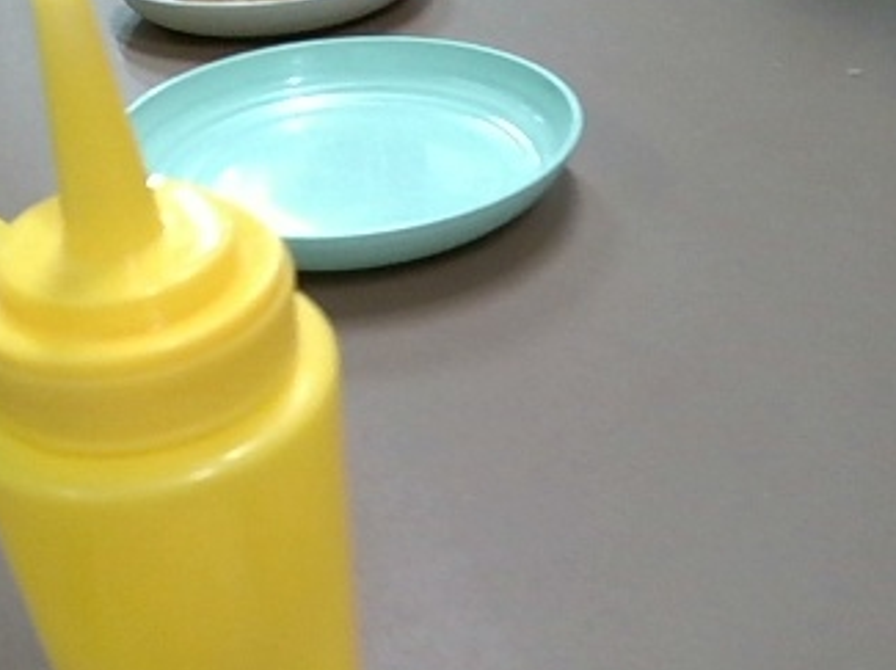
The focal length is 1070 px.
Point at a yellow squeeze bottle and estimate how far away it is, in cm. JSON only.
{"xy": [147, 381], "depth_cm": 10.5}
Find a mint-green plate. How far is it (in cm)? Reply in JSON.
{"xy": [381, 147], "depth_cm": 47.0}
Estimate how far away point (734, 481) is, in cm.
30.2
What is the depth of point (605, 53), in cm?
55.5
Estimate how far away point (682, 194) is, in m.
0.43
